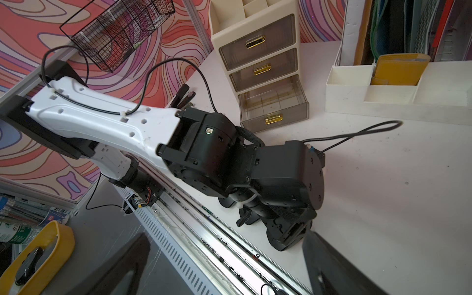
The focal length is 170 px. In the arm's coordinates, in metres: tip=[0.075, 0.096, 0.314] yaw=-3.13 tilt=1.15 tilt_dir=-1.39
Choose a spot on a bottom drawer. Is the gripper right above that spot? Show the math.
Bottom drawer: at (269, 114)
Where the gripper would land: (286, 271)
Offset right in the image ≈ 0.029 m (as if seen from straight overhead; perspective puts the point's pixel left of the landing spot)
Offset up in the image ≈ 0.337 m
Image right, in the arm's axes = (cos(yaw), sin(yaw)) = (cos(-3.13), sin(-3.13)) = (-1.000, -0.012)
Image up, in the arm's axes = (-sin(yaw), cos(yaw)) = (0.012, -1.000)
Move = offset right × image right + offset up × image up = 0.029 × (-1.000, -0.012) + 0.337 × (0.012, -1.000) = (-0.025, -0.337) m
Goal = tip + move = (0.075, 0.096) + (-0.025, -0.337) = (0.050, -0.241) m
Length of the move = √((-0.025)² + (-0.337)²) = 0.338 m
Lined up (within 0.02 m)? 0.338 ≥ 0.02, so no
